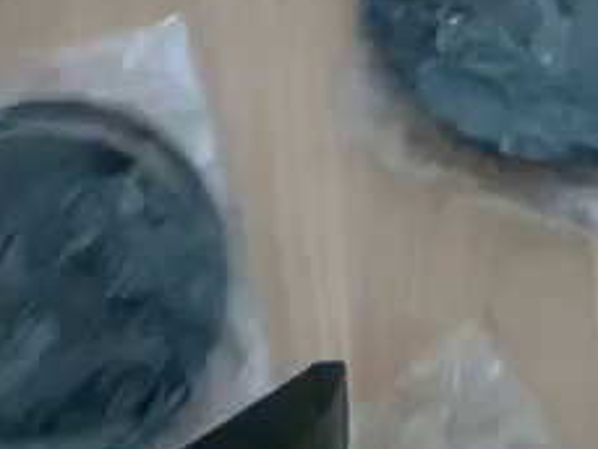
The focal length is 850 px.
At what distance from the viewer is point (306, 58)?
6.98 inches

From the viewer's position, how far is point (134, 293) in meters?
0.161

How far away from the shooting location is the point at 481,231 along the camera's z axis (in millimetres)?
163

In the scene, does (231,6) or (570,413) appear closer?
(570,413)

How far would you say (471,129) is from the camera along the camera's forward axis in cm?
16.0

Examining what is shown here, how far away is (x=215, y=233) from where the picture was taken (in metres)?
0.167

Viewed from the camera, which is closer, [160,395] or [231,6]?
[160,395]

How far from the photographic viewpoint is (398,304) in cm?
16.0

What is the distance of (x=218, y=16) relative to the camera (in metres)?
0.181

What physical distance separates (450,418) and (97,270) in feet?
0.230

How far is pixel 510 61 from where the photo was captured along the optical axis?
0.161 m

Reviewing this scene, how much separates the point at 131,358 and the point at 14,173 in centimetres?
4.3

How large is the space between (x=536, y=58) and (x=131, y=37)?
0.269ft

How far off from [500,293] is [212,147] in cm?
6.3

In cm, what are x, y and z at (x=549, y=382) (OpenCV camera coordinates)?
(4.7, 3.0, 15.4)

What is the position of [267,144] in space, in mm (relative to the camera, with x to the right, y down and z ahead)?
(-5, -16, 172)

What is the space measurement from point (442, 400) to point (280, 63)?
7.5 cm

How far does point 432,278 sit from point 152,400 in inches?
2.19

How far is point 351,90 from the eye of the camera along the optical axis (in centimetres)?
17.4

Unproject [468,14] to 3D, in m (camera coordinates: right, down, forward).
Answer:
(0.034, -0.042, 0.166)
